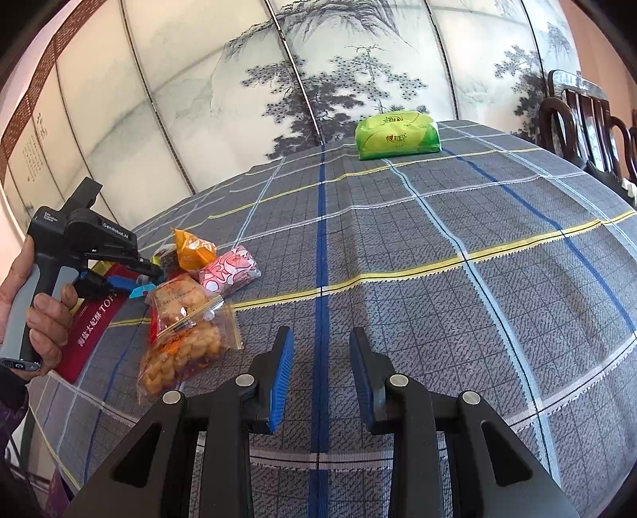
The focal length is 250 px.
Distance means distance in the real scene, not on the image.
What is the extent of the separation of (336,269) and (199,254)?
0.125m

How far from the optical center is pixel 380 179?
0.955 ft

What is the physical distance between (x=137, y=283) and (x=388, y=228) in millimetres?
304

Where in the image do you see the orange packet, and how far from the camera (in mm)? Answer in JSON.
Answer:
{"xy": [193, 249], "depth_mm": 204}

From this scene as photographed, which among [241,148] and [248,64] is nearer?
[248,64]

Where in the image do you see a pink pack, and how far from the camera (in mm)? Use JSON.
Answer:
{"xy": [229, 269], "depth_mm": 191}

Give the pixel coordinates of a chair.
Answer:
[585,115]

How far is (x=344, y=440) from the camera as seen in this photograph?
0.298 feet

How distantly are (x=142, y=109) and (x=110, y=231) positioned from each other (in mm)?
806

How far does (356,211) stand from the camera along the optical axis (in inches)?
9.42

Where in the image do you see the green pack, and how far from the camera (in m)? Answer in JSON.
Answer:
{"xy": [398, 135], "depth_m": 0.321}

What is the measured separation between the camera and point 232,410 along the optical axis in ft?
0.208

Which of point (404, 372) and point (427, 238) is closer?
point (404, 372)

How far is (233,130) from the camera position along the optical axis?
65.8 centimetres

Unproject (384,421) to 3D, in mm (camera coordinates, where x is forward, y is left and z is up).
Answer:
(62, -19, -45)

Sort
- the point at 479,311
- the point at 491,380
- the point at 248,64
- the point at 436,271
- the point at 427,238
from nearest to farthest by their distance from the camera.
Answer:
the point at 491,380 → the point at 479,311 → the point at 436,271 → the point at 427,238 → the point at 248,64

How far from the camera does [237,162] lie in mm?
733

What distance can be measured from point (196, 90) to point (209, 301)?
786mm

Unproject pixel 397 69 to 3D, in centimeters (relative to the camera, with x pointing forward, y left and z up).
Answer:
(54.0, -24.0, 61.8)

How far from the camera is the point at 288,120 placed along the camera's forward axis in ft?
2.116

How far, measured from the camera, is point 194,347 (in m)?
0.143
